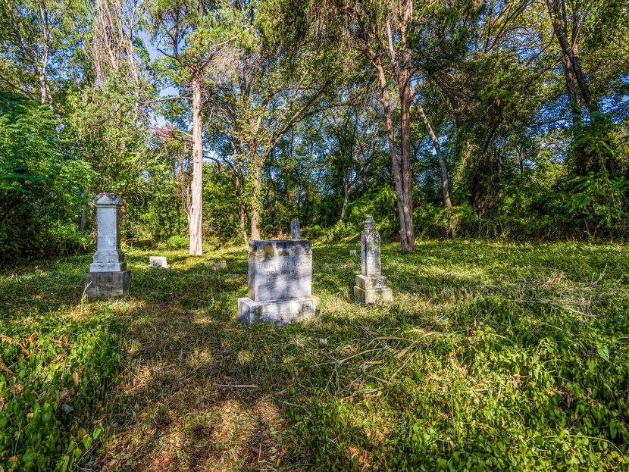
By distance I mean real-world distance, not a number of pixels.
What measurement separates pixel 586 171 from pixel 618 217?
2940 mm

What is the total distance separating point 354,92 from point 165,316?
15.3m

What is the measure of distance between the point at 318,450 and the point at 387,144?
21104 millimetres

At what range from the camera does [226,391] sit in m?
2.87

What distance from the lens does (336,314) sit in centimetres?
494

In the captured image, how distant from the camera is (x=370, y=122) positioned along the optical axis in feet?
67.4

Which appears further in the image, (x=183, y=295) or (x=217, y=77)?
(x=217, y=77)

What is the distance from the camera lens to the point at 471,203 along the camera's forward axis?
53.0 ft

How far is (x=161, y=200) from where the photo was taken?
18.2 meters

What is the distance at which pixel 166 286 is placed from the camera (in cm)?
673

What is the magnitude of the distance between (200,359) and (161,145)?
13.2 m

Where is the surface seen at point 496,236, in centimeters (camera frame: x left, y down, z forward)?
(-756, 3, 1224)

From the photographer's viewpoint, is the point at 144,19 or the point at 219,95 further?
the point at 219,95

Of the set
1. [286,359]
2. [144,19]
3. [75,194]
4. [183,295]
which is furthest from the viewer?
[144,19]

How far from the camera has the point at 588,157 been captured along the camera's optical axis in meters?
10.7

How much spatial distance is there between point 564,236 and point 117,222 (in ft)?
45.8

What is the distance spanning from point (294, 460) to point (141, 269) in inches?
337

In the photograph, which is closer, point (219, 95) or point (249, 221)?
point (219, 95)

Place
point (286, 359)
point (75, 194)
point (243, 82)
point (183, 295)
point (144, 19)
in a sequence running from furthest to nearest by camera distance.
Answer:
1. point (243, 82)
2. point (144, 19)
3. point (75, 194)
4. point (183, 295)
5. point (286, 359)

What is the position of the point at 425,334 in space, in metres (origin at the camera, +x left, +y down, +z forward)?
(-1.18, 1.05, 3.14)

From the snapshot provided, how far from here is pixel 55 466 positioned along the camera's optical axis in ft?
6.18

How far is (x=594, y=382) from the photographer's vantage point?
86.4 inches

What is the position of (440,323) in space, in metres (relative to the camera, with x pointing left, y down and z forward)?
(-1.56, 1.07, 3.64)
